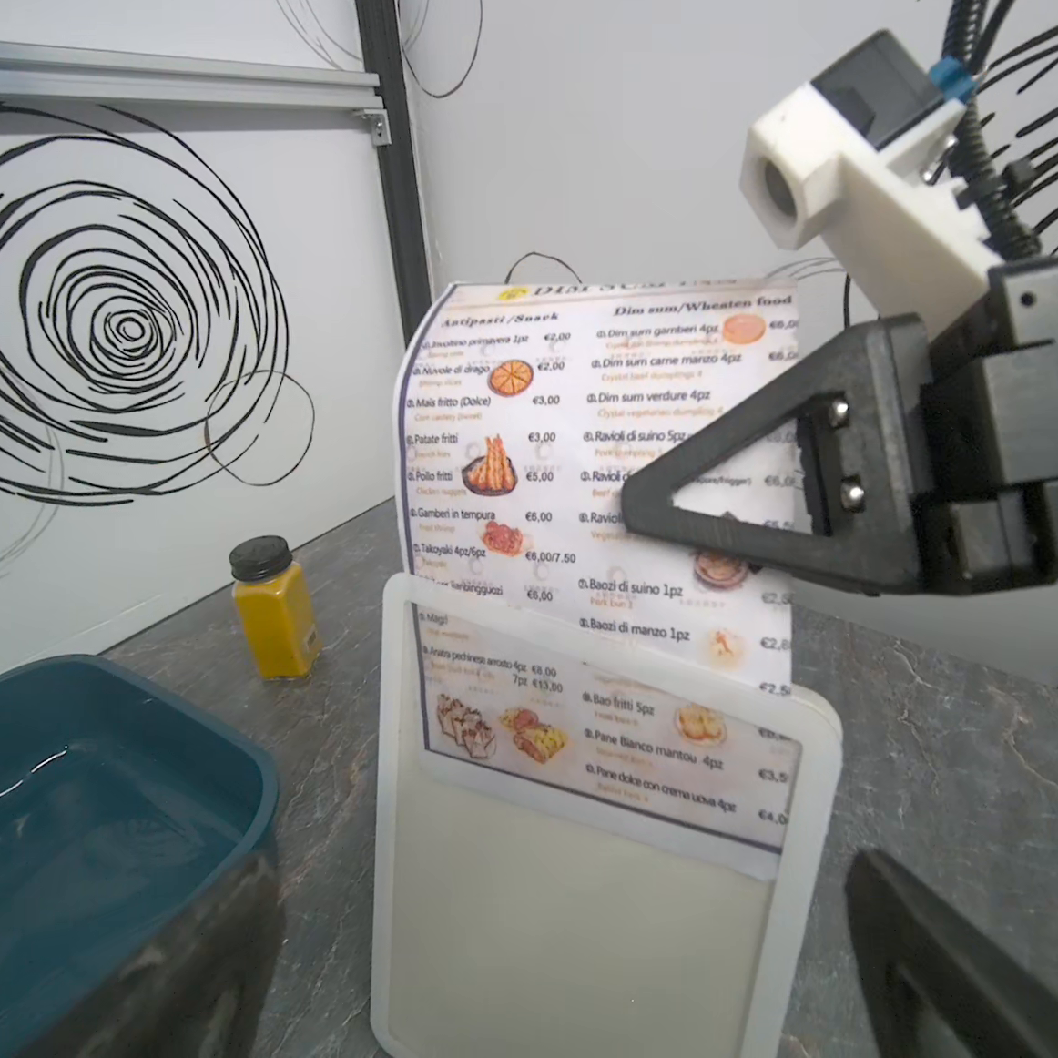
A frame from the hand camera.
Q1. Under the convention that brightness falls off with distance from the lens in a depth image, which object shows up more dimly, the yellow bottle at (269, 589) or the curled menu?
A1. the yellow bottle

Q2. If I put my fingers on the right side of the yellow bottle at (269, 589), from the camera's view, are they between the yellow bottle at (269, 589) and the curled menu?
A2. yes

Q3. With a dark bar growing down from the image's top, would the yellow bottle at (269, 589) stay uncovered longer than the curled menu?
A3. yes

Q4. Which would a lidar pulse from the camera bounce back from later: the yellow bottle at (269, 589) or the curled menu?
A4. the yellow bottle

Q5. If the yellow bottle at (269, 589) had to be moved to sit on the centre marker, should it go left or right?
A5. right

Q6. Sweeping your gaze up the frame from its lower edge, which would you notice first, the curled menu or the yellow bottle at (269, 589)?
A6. the yellow bottle

